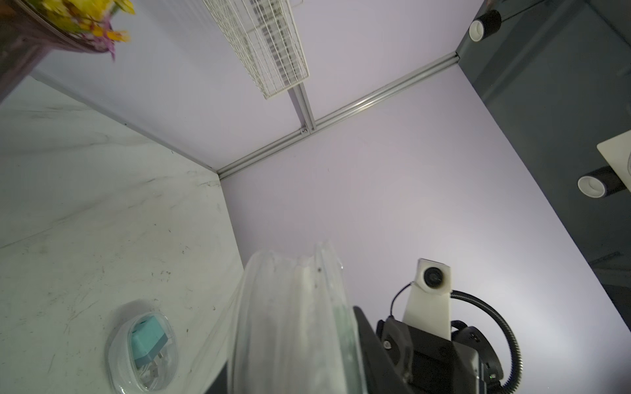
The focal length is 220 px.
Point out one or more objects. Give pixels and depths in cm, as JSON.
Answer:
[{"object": "teal-blue adapter", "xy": [148, 341], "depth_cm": 32.2}]

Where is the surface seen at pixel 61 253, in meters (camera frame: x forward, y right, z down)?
(0.294, -0.329, 0.073)

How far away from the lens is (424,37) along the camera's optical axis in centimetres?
65.2

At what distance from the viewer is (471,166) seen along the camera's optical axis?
72.3 cm

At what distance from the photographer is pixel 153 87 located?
472mm

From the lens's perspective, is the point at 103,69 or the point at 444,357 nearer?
the point at 444,357

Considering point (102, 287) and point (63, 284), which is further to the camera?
point (102, 287)

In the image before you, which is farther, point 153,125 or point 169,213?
point 153,125

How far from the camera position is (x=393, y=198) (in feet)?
2.469

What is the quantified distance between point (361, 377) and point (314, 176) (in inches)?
29.83

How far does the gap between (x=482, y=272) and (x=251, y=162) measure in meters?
0.839

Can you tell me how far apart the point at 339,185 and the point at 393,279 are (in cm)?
33.8

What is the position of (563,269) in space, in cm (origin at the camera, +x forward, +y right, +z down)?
(63.0, 72.0, 20.1)

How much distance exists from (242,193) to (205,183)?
167mm

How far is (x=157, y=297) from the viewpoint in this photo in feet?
1.316

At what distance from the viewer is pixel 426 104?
0.786 m

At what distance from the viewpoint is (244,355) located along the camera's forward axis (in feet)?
0.216

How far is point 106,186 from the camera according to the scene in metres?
0.390
